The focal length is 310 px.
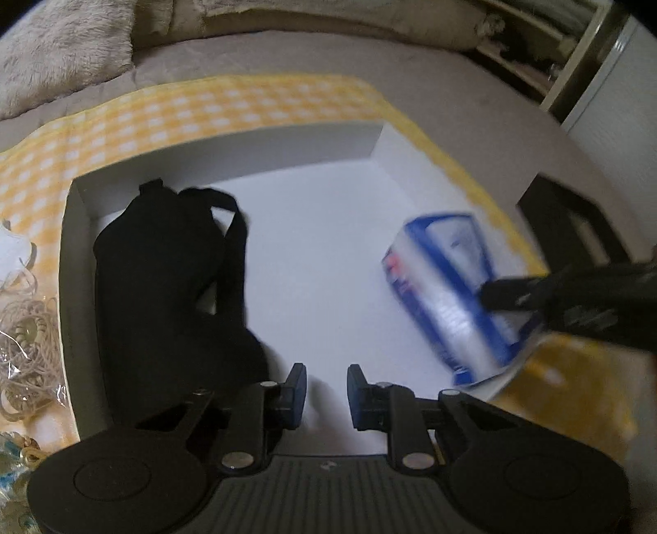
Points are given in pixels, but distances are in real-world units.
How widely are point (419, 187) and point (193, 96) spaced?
1.091ft

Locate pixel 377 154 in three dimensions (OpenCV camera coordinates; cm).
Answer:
(5.7, -16.7, 32.2)

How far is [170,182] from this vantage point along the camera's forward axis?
0.773 ft

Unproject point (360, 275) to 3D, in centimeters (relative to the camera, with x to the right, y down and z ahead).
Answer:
(2.6, -2.0, 24.3)

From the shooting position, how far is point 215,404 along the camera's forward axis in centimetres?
8.8

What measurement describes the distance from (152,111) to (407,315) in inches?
15.68

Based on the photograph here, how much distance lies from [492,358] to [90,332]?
0.26 metres

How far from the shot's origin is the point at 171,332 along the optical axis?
160mm

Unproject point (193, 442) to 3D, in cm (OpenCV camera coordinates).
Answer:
(-3.4, 3.7, 6.7)

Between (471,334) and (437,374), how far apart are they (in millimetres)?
54

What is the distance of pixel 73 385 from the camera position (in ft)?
0.40

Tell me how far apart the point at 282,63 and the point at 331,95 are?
0.17m

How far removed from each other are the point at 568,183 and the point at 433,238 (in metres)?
0.64

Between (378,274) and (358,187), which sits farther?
(358,187)

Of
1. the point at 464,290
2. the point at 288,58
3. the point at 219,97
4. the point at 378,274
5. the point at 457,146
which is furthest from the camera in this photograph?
the point at 288,58

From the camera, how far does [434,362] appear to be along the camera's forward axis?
0.22 metres

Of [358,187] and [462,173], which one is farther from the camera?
[462,173]

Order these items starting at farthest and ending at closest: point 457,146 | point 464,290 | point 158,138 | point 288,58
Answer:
point 288,58, point 457,146, point 158,138, point 464,290

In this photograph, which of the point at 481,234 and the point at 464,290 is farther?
the point at 481,234

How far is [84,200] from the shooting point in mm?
191

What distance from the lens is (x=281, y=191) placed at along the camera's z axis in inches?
10.61

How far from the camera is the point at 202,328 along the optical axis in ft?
0.56

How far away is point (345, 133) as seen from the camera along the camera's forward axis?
0.29 meters
